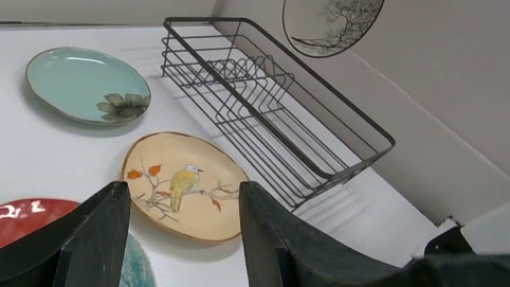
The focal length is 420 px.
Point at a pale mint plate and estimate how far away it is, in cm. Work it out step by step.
Location: (88, 86)
Opposite edges: (26, 73), (150, 98)
Span in the image = sqrt((150 - 26)^2 + (98 - 73)^2) = 126 px
Physical span: about 19.6 cm
Distance = focal length * physical span / span in the image = 420 * 19.6 / 126 = 65.3 cm
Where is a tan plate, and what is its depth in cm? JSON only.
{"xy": [182, 179], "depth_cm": 59.7}
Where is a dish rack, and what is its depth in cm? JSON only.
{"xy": [307, 141], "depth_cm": 83.1}
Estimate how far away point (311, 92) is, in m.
0.974
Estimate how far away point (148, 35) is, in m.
0.906
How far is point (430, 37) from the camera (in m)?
0.771
